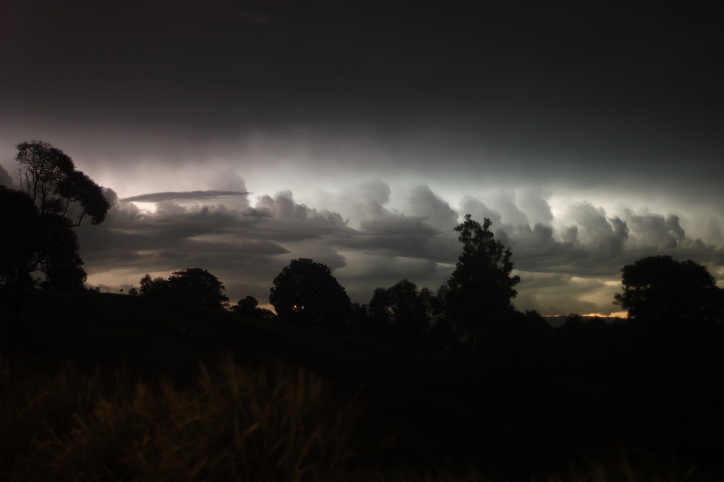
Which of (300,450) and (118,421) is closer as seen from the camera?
(300,450)

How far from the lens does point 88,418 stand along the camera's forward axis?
538 centimetres

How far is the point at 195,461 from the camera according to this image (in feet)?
12.6

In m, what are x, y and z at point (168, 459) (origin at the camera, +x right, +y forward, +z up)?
(-1.55, 3.94, -1.76)

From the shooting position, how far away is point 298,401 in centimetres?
410

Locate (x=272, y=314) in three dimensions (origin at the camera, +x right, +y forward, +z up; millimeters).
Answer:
(-8828, 48312, -7283)

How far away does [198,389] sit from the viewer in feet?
16.9

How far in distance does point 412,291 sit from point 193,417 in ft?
91.0

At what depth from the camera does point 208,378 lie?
449cm

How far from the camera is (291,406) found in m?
4.08

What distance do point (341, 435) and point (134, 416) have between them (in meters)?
2.22

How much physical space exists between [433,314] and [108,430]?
3303cm

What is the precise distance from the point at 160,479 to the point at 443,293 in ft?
115

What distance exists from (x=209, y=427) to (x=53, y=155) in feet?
72.8

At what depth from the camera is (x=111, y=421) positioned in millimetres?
4707

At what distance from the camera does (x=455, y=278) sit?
39.3 meters

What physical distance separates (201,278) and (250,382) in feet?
215

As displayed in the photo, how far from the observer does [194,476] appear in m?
3.70

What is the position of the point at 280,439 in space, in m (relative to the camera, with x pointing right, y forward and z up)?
(-0.64, 3.82, -1.55)

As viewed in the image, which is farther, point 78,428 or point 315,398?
point 78,428

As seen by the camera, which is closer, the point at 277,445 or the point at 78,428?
the point at 277,445
